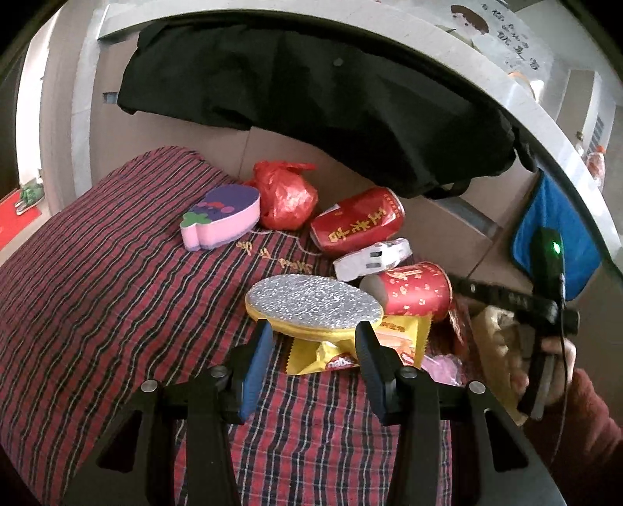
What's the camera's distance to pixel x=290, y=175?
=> 10.8 inches
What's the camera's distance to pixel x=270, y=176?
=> 10.6 inches
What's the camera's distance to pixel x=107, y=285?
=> 6.0 inches
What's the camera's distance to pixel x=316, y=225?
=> 10.8 inches
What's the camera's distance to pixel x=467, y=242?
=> 13.2 inches
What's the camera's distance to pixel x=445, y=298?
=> 8.4 inches
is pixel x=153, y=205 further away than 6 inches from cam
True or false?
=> true
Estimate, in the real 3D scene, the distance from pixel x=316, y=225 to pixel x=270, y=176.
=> 3.2 inches
